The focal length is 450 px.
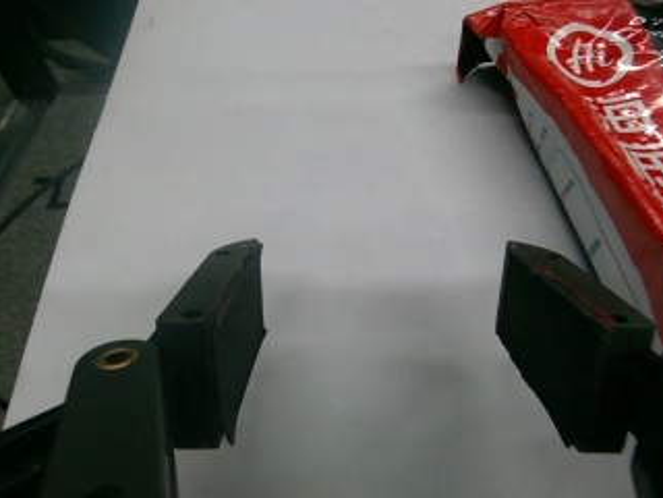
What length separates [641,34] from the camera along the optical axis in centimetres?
14.6

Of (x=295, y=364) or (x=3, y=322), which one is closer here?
(x=295, y=364)

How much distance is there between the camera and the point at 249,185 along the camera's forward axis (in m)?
0.151

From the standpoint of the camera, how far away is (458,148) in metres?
0.163

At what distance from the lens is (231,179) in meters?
0.153

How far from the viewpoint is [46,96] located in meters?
1.124

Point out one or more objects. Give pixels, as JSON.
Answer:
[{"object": "red-and-black packet", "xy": [645, 177]}]

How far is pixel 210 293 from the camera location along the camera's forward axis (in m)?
0.076

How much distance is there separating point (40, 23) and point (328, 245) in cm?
123.8

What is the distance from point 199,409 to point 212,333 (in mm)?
13

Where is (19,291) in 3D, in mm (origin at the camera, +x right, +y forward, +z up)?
(-583, 843, -80)

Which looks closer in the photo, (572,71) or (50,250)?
(572,71)

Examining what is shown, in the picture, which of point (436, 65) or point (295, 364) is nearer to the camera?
point (295, 364)

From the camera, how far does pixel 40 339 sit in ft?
0.386

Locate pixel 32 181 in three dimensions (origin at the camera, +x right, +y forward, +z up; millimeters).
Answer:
(-656, 989, 148)

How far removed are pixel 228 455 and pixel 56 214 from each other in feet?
3.330

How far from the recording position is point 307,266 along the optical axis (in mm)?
133

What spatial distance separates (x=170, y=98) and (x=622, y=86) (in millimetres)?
160
